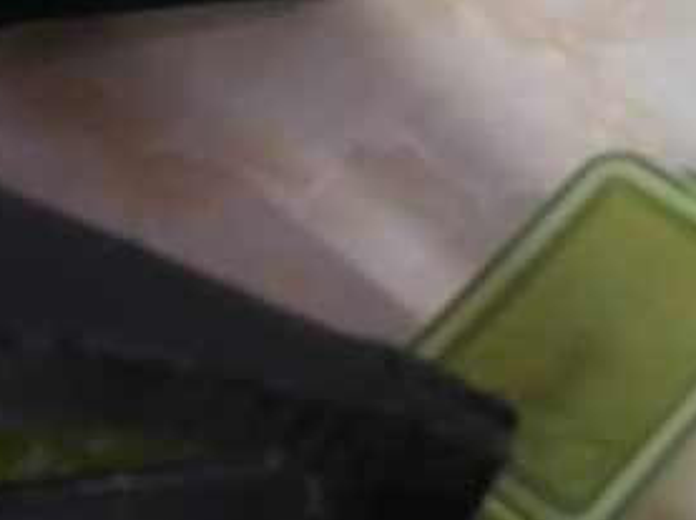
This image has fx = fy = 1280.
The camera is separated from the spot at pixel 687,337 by 129 millimeters.
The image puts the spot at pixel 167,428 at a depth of 95 millimeters.
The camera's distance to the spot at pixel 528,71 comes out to 173 millimeters.
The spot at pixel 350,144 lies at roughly 174 millimeters from the camera.
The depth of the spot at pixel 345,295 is 162 millimeters.
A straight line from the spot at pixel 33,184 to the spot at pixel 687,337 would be 99 millimeters long.
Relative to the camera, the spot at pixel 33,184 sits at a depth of 184 millimeters.
